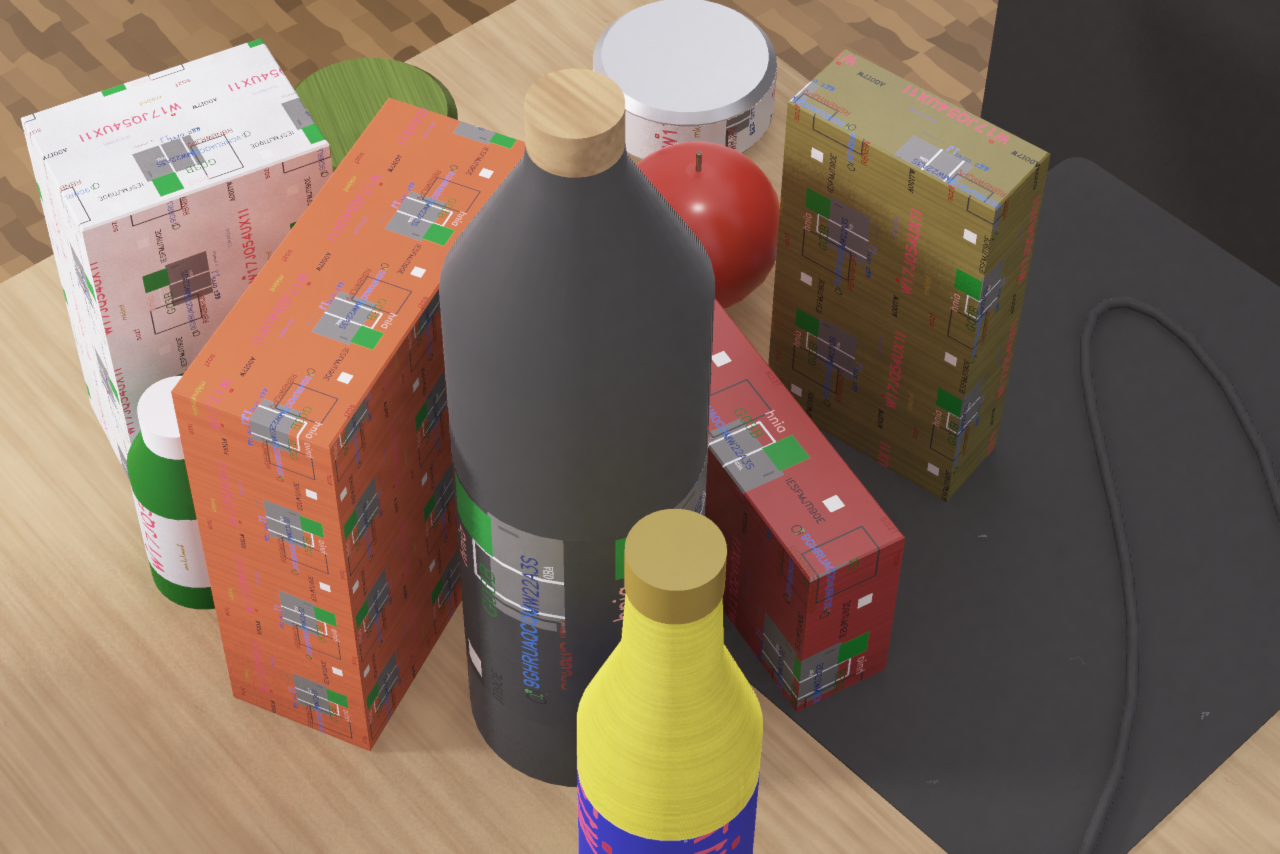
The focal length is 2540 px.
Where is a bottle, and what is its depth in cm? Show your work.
Pixel: (670, 708)
Opposite edges: (591, 681), (747, 681)
Size in pixels = 747 - 591 = 156 px
Real size ≈ 4.9 cm
Depth = focal length × real size / size in pixels = 2540 × 4.9 / 156 = 79.8 cm
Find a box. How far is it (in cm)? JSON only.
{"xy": [340, 433], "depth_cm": 83.3}
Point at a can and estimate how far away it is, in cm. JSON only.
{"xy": [689, 75], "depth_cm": 116.1}
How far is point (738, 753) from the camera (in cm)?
80.1
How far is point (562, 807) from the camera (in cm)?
95.6
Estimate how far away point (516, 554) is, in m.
0.856
